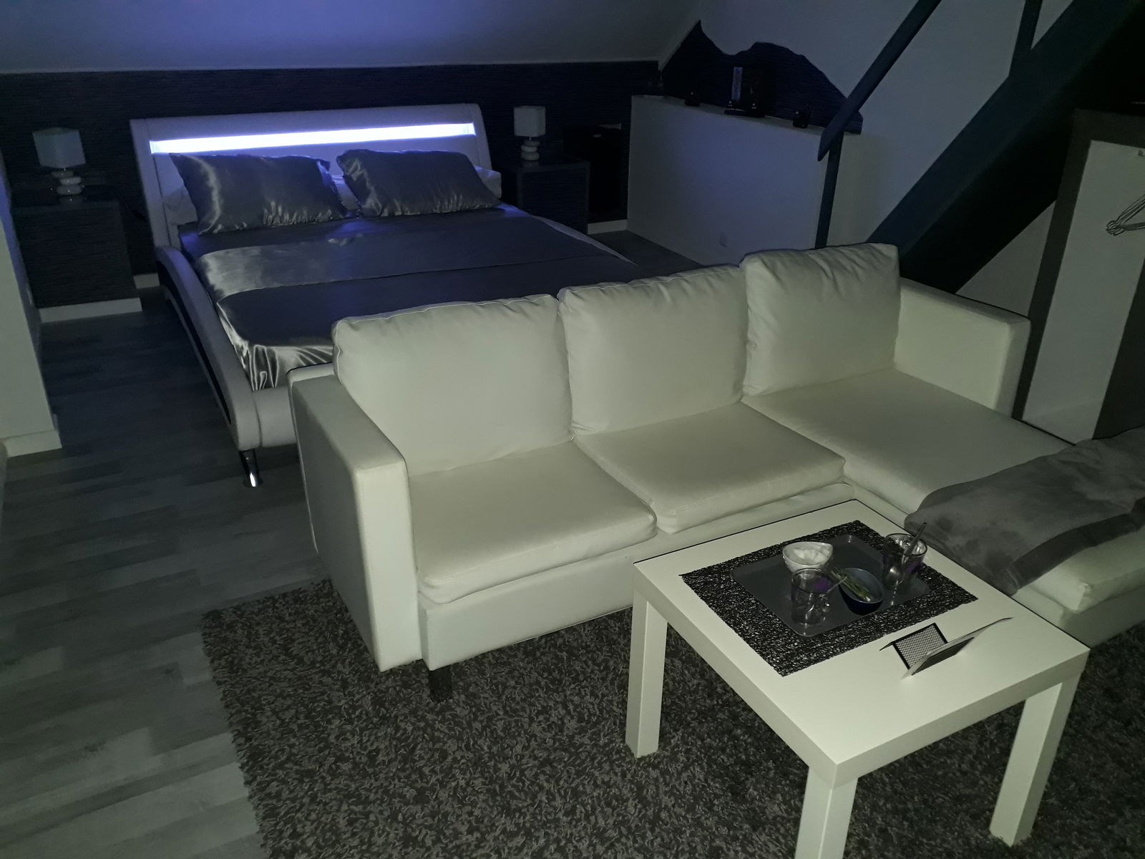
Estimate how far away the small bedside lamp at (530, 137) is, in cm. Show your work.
Opposite edges: (529, 105), (529, 164)
Actual size ≈ 35.0 cm
Size in pixels = 164 - 105 = 59 px
Focal length ≈ 890 px
Distance = focal length · actual size / size in pixels = 890 · 35.0 / 59 = 528.0 cm
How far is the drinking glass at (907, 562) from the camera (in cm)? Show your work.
Opposite edges: (898, 533), (898, 591)
Actual size ≈ 10.5 cm
Size in pixels = 591 - 533 = 58 px
Distance = focal length · actual size / size in pixels = 890 · 10.5 / 58 = 161.1 cm
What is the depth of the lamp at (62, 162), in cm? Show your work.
Opposite edges: (54, 127), (70, 196)
Actual size ≈ 33.8 cm
Size in pixels = √((70 - 54)² + (196 - 127)²) = 71 px
Distance = focal length · actual size / size in pixels = 890 · 33.8 / 71 = 423.7 cm
